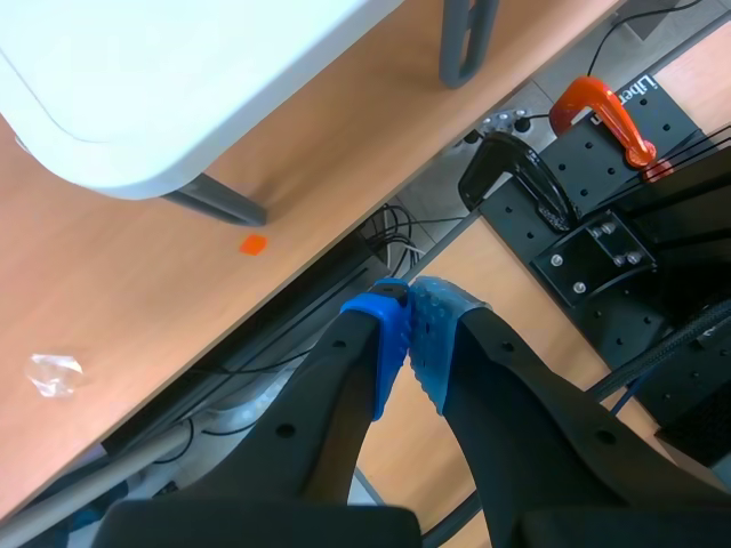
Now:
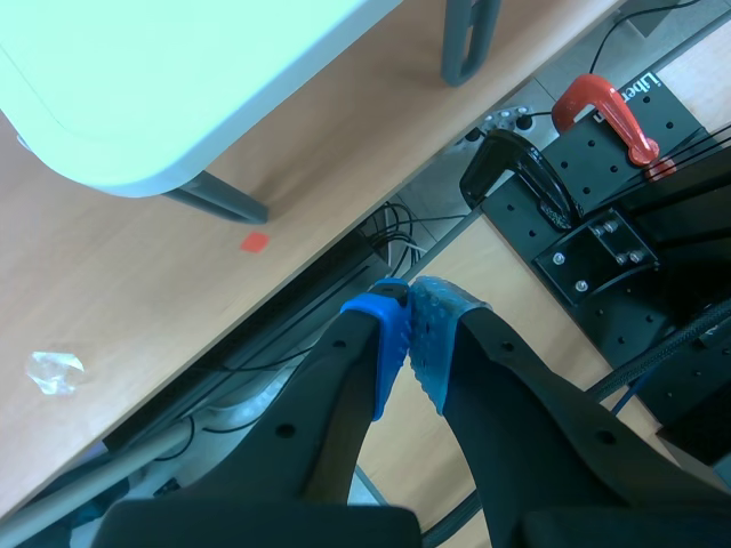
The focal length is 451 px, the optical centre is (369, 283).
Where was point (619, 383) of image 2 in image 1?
[617, 384]
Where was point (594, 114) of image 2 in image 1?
[591, 117]
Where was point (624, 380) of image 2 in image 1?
[622, 381]
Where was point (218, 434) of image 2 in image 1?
[218, 436]
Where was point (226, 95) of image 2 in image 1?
[225, 98]
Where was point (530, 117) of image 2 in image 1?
[528, 119]
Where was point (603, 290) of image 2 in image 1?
[601, 292]
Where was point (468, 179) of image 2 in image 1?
[467, 181]
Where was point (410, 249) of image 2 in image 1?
[409, 251]
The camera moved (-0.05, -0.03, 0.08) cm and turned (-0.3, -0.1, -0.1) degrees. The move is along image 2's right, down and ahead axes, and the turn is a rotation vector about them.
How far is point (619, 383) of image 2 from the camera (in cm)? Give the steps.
Same point in image 1: (617, 384)
Lens distortion: small
Corrected for the turn = (617, 384) rotated by (0.3, 0.1, 0.1) degrees = (618, 382)
Shift in x = 618 - 619 = -1 px, too small to triangulate
Estimated depth ≈ 36.1 cm
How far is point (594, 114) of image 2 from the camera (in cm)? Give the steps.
Same point in image 1: (591, 117)
Lens distortion: small
Corrected for the turn = (591, 117) rotated by (0.3, 0.1, 0.1) degrees = (593, 115)
Shift in x = 593 - 594 = -1 px, too small to triangulate
Estimated depth ≈ 39.5 cm
